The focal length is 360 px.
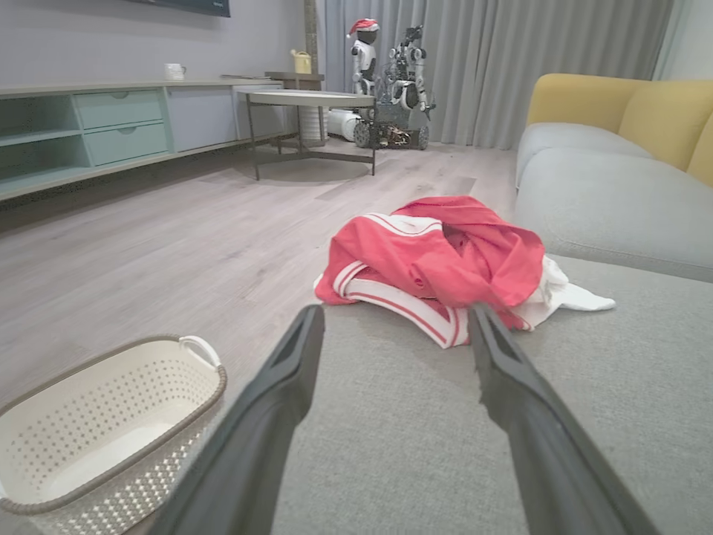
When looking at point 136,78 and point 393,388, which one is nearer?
point 393,388

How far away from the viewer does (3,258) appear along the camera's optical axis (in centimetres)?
131.7

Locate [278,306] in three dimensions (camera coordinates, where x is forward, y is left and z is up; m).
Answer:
(1.050, 0.216, -0.111)

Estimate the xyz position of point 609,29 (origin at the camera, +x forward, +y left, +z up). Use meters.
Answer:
(2.874, -2.138, 2.034)

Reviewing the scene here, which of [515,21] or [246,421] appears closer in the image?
[246,421]

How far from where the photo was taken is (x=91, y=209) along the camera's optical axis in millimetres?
1755

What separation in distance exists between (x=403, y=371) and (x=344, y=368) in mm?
51

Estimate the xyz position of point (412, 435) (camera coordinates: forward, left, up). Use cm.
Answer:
(24.2, -3.9, -11.6)

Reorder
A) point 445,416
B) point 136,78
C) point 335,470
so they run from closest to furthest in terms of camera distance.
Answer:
1. point 335,470
2. point 445,416
3. point 136,78

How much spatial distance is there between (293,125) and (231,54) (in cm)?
61.3

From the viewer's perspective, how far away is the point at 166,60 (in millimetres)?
2263

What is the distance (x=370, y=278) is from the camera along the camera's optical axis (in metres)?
0.363

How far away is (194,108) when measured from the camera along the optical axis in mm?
2110

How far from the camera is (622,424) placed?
231 millimetres

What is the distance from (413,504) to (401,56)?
368.8cm

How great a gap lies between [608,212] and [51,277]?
154.8cm

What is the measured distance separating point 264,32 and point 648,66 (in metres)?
3.194

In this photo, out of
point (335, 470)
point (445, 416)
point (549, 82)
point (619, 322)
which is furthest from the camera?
point (549, 82)

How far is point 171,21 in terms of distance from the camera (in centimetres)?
224.5

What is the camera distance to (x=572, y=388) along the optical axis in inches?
10.28

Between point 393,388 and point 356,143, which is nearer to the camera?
point 393,388

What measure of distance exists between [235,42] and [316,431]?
3098 millimetres

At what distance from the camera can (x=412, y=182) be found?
228.8 centimetres
